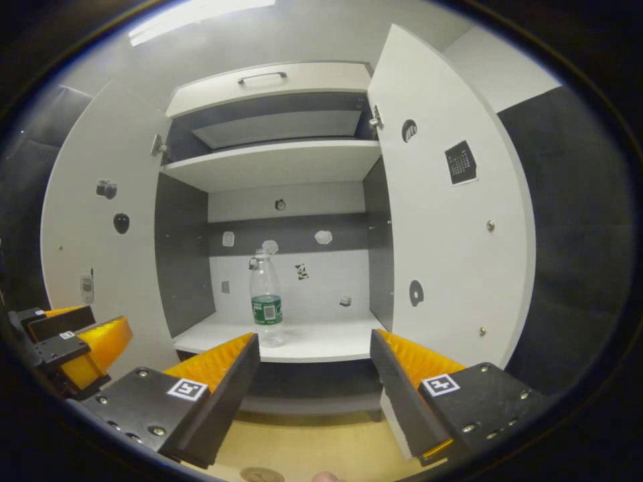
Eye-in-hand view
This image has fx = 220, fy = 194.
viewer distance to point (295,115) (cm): 47
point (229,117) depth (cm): 42
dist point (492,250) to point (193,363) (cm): 23
